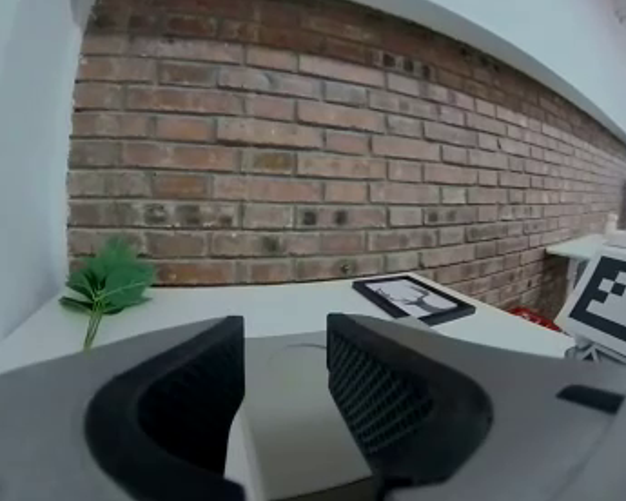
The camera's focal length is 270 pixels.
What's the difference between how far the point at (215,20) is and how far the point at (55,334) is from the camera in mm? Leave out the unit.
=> 134
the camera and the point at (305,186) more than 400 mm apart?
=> Yes
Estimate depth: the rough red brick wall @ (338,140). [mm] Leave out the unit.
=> 589
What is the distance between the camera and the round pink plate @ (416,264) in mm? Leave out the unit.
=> Can't see any round pink plate
